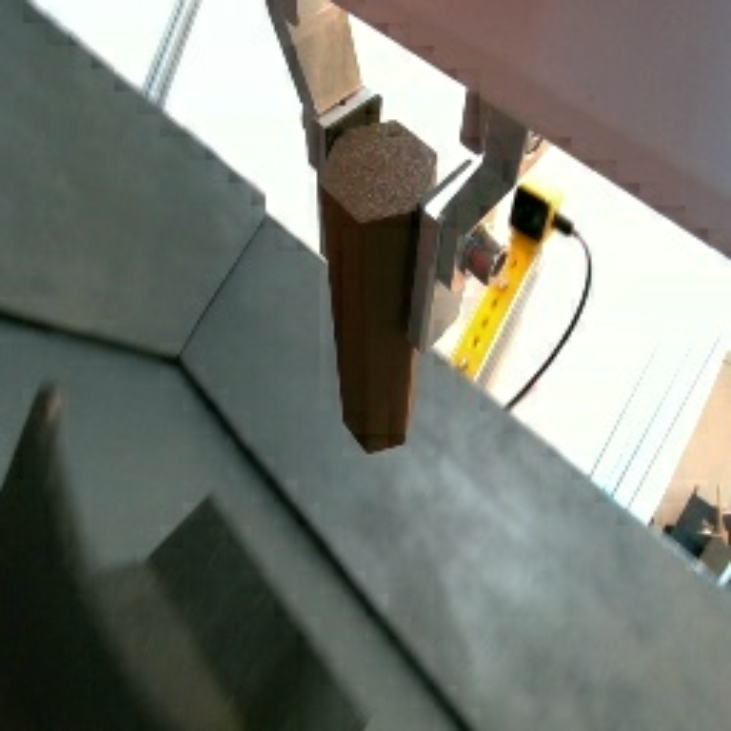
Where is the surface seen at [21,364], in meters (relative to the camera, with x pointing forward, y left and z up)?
(0.300, 0.228, 0.002)

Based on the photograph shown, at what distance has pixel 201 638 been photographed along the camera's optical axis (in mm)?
208

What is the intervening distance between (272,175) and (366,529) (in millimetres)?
558

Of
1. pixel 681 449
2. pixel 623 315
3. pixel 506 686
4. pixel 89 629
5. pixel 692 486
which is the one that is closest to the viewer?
pixel 89 629

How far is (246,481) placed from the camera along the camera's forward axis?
373 mm

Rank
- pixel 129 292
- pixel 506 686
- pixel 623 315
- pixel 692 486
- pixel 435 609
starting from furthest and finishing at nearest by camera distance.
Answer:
1. pixel 692 486
2. pixel 623 315
3. pixel 129 292
4. pixel 435 609
5. pixel 506 686

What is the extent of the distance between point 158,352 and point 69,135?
6.21 inches

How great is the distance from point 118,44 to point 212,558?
932 mm

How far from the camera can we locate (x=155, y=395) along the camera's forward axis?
0.386m

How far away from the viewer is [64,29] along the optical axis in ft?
1.281

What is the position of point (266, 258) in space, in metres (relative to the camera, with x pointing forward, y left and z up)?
(0.547, 0.110, 0.101)

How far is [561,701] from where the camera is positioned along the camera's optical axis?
0.292 meters

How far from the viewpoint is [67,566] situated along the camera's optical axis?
0.132 metres

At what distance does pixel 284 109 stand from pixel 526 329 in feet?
1.697

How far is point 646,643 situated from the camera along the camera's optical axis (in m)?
0.314

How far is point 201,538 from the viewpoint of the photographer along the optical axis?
0.233m

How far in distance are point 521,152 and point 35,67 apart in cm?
42.9

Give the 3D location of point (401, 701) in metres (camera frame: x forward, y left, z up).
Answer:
(0.279, -0.028, -0.156)

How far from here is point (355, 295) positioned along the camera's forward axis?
0.425 ft

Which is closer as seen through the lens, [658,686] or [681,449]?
[658,686]

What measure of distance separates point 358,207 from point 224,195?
18.62 inches

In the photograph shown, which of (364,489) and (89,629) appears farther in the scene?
(364,489)

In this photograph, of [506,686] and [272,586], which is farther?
[506,686]
